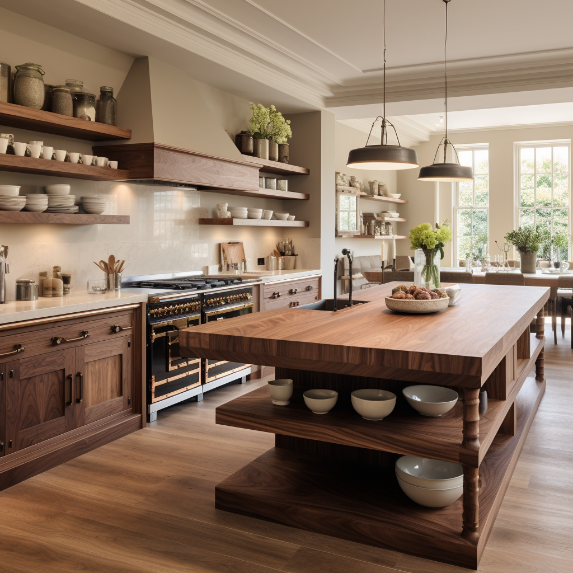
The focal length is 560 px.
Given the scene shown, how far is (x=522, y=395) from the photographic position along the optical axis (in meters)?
4.18

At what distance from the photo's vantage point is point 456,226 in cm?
1056

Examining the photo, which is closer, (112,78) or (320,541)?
(320,541)

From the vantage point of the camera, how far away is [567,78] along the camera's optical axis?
553cm

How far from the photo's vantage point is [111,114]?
4.16 meters

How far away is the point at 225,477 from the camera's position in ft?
10.1

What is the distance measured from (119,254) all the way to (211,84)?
2.07 metres

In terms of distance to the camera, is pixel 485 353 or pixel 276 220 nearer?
pixel 485 353

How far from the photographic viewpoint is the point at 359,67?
5887 mm

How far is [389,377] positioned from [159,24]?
3.27 meters

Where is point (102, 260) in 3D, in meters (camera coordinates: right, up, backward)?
(-1.37, 0.19, -4.18)

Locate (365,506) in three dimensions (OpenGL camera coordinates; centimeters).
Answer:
(35, -99, -252)

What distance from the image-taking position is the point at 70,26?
12.8 feet

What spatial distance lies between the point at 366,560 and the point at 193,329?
1.21 m

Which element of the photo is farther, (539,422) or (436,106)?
(436,106)

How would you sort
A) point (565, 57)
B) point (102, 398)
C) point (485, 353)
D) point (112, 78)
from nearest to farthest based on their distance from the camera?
point (485, 353) < point (102, 398) < point (112, 78) < point (565, 57)

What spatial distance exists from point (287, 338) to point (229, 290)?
255cm

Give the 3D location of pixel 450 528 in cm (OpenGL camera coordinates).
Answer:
(68, -100, -232)

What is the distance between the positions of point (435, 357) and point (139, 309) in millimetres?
2378

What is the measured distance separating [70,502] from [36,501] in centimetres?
18

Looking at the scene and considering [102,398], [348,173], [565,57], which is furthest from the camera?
[348,173]

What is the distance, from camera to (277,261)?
656 centimetres

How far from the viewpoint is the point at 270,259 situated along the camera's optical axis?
6480mm
